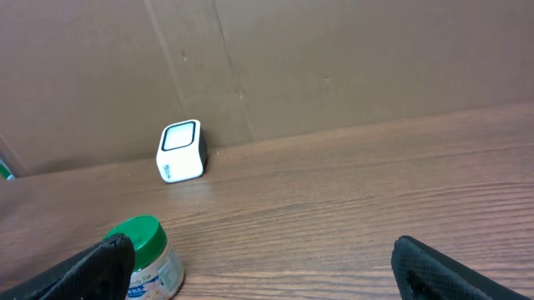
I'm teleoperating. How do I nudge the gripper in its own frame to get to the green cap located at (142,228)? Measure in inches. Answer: left by 5 in, down by 5 in, forward by 6 in
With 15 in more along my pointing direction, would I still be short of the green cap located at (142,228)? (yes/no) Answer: no
